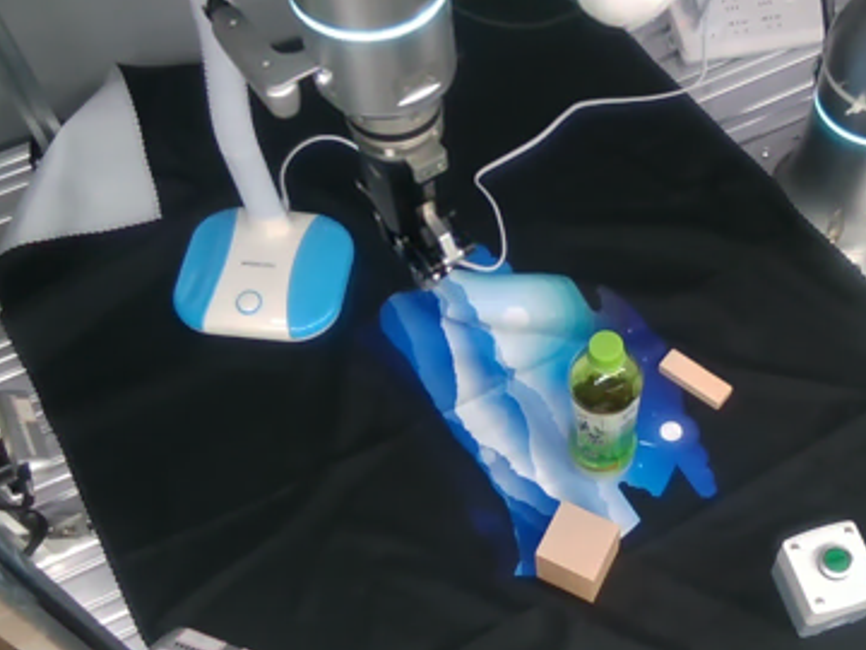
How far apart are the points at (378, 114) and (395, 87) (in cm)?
2.6
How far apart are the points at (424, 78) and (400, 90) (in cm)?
1.8
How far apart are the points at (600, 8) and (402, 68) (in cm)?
14.5
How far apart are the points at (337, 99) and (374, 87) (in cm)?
3.5
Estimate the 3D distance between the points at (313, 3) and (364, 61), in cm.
4.9
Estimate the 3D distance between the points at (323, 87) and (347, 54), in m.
0.049
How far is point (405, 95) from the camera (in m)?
0.733
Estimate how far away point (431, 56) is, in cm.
72.3
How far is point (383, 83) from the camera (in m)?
0.719
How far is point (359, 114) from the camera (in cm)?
74.5
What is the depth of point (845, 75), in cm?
104.3
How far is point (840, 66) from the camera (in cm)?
104.3
